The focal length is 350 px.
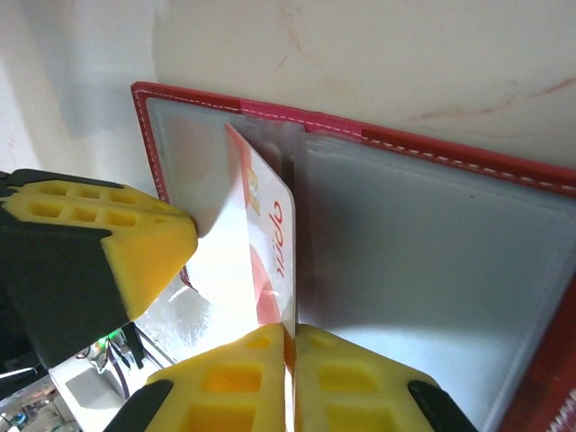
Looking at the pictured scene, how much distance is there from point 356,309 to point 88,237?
0.281ft

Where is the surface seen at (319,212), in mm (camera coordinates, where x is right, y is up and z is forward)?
(9, 1, 100)

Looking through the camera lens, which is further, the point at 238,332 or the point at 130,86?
the point at 238,332

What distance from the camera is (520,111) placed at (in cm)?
6.1

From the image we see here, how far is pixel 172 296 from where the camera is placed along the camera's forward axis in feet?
0.74

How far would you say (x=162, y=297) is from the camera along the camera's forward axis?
0.790 ft

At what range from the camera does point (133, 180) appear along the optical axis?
190 mm

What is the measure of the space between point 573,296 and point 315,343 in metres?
0.05

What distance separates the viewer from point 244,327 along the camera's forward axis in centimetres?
16.8

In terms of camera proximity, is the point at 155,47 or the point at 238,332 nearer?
the point at 155,47

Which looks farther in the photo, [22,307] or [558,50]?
[22,307]

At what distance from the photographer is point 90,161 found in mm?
227

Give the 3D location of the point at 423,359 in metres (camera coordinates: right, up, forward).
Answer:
(0.036, -0.038, 0.093)

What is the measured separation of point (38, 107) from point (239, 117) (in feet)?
0.76

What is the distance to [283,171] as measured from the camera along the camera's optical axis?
10.4 centimetres

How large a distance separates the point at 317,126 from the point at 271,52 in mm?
23

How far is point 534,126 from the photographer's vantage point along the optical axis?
0.06m
